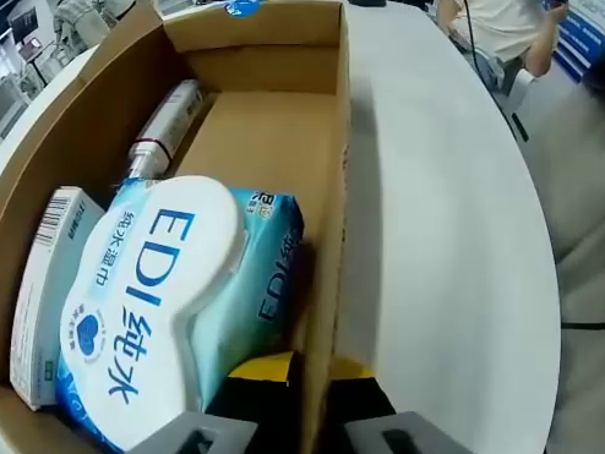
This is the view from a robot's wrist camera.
what is distance of the metal bottle near (164, 127) to the camera
[m] Answer: 0.16
the depth at point (259, 23), in m? Answer: 0.15
Say how far the metal bottle near (164, 127) is from point (418, 167). [m] Answer: 0.19
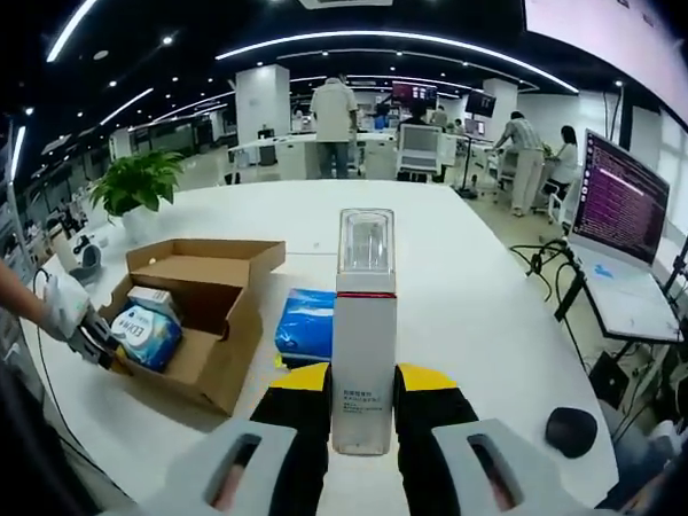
what is distance of the upright white bottle near (362, 322) to the camera
[m] Answer: 0.10
the depth at point (352, 247), in m? Answer: 0.11
Say how far the upright white bottle near (362, 322) is from the blue soft pack near (309, 322). [m] Answer: 0.20
